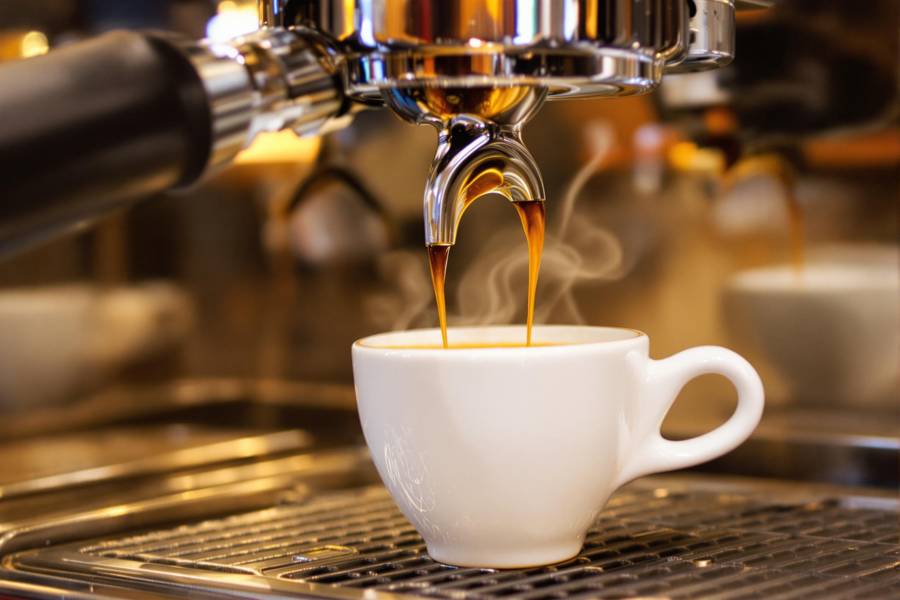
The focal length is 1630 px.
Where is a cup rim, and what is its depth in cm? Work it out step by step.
Location: (501, 349)
Edge pixels: (353, 344), (647, 335)
Size in pixels = √((647 - 353)² + (344 - 335)²) = 294 px
Real size ≈ 6.5 cm
Depth = focal length × real size / size in pixels = 1630 × 6.5 / 294 = 36.0 cm
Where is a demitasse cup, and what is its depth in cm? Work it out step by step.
Location: (529, 430)
Edge pixels: (371, 448), (759, 405)
Size in pixels = √((759 - 371)² + (448 - 405)²) = 390 px
Real size ≈ 8.3 cm
Depth = focal length × real size / size in pixels = 1630 × 8.3 / 390 = 34.7 cm
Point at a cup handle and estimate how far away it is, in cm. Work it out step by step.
Location: (663, 399)
Edge pixels: (617, 486), (746, 362)
Size in pixels = √((746 - 617)² + (486 - 362)²) = 179 px
Real size ≈ 4.0 cm
Depth = focal length × real size / size in pixels = 1630 × 4.0 / 179 = 36.4 cm
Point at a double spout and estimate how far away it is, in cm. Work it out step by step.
Location: (472, 149)
Edge pixels: (453, 243), (478, 88)
Size in pixels = √((478 - 453)² + (243 - 88)²) = 157 px
Real size ≈ 3.3 cm
Depth = focal length × real size / size in pixels = 1630 × 3.3 / 157 = 34.3 cm
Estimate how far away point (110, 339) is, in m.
0.526
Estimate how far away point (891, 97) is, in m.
0.428
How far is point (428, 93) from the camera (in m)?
0.335
